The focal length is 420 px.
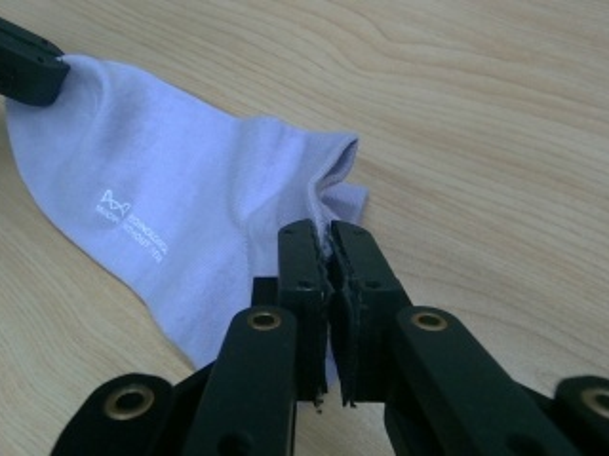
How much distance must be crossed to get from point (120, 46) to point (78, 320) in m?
0.16

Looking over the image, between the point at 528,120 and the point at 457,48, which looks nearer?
the point at 528,120

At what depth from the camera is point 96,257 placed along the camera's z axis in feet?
0.55

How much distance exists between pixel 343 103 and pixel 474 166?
2.59 inches

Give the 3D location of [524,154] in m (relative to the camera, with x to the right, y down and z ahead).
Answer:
(0.092, -0.031, 0.177)

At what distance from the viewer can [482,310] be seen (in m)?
0.15

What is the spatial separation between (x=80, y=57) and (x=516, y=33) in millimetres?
206

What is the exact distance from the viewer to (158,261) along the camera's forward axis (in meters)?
0.16

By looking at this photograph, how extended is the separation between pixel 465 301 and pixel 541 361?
0.097 ft

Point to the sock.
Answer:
(168, 219)

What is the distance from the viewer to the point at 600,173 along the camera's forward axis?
170 millimetres

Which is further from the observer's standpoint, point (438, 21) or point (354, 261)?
point (438, 21)

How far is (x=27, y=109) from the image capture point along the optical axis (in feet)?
0.59

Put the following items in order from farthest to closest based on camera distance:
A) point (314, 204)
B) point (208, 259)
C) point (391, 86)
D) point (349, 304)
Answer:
point (391, 86)
point (208, 259)
point (314, 204)
point (349, 304)

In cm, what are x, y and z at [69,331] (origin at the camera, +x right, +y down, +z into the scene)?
(-9.1, 4.0, 15.5)

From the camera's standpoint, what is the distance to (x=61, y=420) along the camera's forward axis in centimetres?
14.1

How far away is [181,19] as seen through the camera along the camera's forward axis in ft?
0.77

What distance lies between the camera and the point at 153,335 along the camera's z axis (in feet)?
0.50
